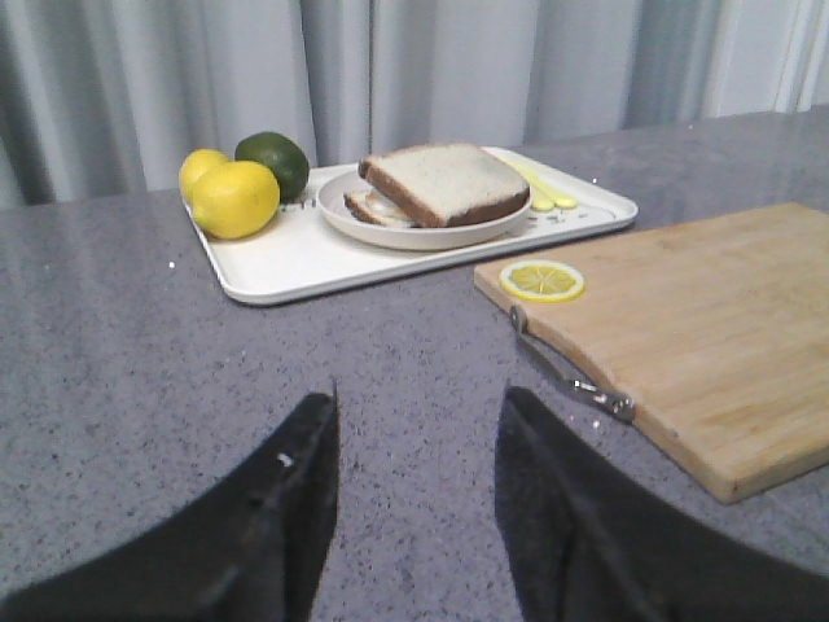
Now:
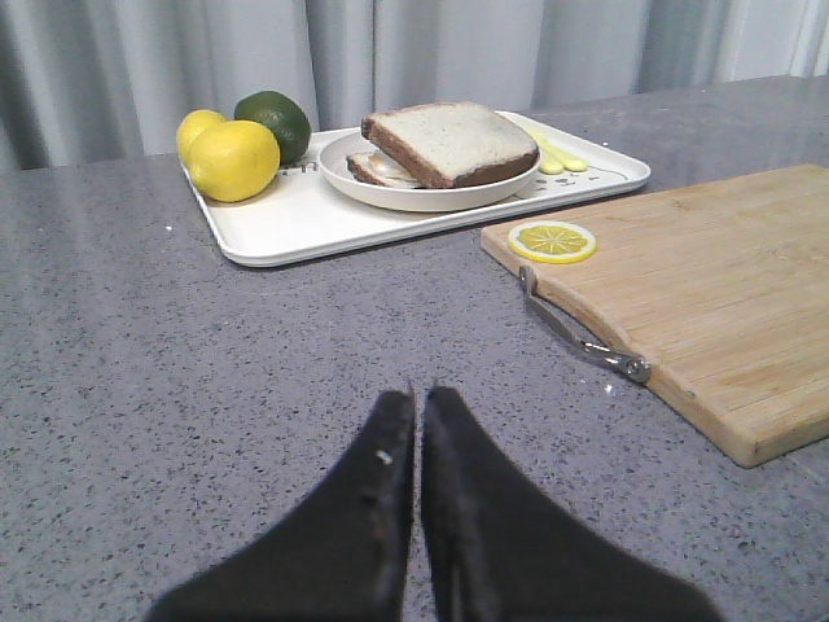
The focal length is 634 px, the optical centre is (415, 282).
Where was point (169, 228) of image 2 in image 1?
[171, 265]
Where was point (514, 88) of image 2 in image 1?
[507, 124]
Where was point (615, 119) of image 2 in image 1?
[605, 156]
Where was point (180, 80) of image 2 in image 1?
[183, 119]
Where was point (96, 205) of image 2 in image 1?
[100, 241]
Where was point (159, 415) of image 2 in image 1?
[164, 452]
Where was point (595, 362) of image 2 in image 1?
[582, 400]
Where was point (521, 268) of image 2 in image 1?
[512, 307]
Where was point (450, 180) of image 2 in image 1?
[444, 220]
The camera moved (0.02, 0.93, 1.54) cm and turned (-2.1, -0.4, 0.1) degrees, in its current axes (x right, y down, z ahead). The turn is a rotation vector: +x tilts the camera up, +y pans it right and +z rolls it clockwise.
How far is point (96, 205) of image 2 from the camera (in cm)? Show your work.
Match in image 1: (100, 241)
Lens distortion: small
Without the rotation = (100, 241) rotated by (2.1, 0.4, -0.1) degrees = (104, 218)
Shift in y = 218 - 205 = 13 px
Pixels from centre = 218 - 282 = -64 px
Depth = (focal length × move down - pixels from centre × move ahead) / shift = (634 × 0.93 - (-64) × 1.54) / 13 = (589.62 - (-98.56)) / 13 = 688.18 / 13 = 52.9 cm
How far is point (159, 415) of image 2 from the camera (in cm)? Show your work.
Match in image 1: (164, 452)
Lens distortion: small
Without the rotation = (164, 452) rotated by (2.1, 0.4, -0.1) degrees = (172, 427)
Shift in x = 172 - 159 = 13 px
Pixels from centre = 172 - 415 = -243 px
Depth = (focal length × move right - pixels from centre × move ahead) / shift = (634 × 0.02 - (-243) × 1.54) / 13 = (12.68 - (-374.22)) / 13 = 386.9 / 13 = 29.8 cm
